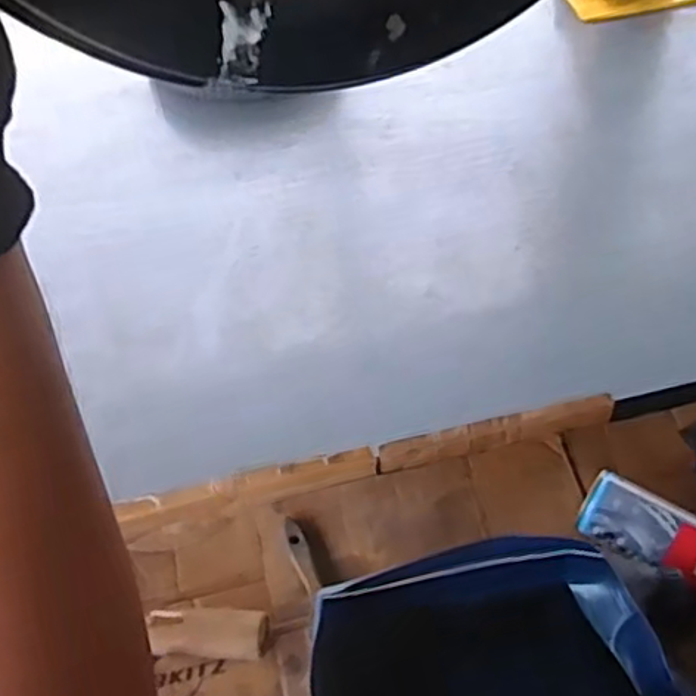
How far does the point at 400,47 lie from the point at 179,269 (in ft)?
7.642

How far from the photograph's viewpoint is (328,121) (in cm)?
272.0

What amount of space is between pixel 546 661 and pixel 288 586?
0.270m

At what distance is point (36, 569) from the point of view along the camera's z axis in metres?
0.262

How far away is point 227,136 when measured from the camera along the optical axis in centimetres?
269.1

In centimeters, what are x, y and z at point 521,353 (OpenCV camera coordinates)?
(42.6, 1.3, 208.7)

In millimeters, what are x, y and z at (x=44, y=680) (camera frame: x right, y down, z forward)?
(-94, 104, 268)

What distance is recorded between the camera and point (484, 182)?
2461 mm

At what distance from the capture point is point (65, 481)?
10.59 inches

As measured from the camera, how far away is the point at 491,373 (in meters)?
2.060

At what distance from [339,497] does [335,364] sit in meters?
1.305

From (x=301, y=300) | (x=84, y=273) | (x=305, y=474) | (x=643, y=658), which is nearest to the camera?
(x=643, y=658)

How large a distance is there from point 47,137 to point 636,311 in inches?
67.35

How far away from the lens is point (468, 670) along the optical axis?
824mm

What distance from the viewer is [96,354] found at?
2.563m

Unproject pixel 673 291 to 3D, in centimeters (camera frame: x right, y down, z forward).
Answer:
(74.5, -13.1, 192.8)

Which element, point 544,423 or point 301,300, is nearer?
point 544,423

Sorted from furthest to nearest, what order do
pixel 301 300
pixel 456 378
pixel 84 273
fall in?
pixel 84 273 → pixel 301 300 → pixel 456 378

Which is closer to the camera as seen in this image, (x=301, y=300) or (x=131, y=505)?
(x=131, y=505)

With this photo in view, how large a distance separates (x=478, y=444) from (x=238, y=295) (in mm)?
1550

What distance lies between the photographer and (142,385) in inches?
93.91

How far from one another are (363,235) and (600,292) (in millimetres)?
687

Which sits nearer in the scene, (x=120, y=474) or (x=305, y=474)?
(x=305, y=474)
